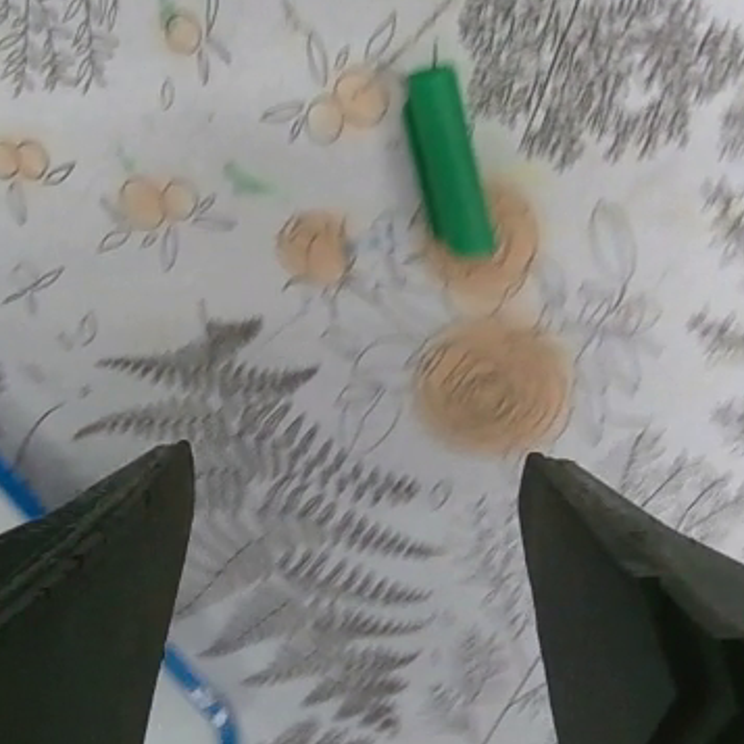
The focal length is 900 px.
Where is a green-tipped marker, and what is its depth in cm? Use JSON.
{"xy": [440, 146], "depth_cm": 19.3}
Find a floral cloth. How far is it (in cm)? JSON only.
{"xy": [84, 167], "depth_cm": 21.9}
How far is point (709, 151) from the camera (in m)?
0.193
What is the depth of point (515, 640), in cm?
27.1
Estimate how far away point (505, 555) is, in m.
0.256
